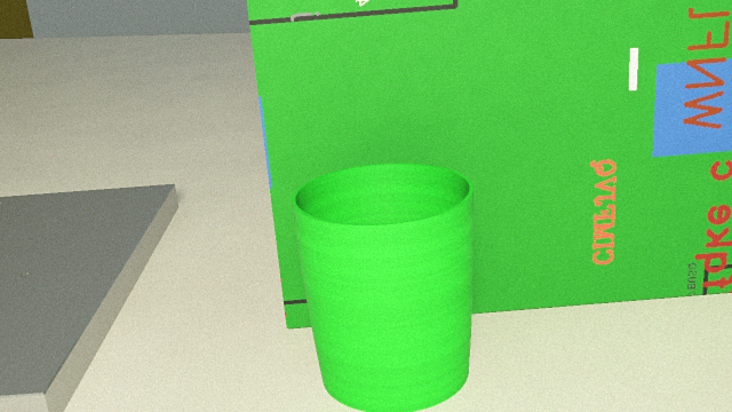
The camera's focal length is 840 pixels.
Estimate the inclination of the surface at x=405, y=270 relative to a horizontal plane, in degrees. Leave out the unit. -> 88
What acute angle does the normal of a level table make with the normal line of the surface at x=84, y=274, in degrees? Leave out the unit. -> 0
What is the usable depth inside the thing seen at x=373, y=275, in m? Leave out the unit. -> 0.06
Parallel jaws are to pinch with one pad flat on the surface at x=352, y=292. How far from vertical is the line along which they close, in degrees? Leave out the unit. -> 87
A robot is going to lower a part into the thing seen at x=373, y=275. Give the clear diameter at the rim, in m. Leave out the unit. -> 0.05
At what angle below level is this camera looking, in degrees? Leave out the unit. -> 20
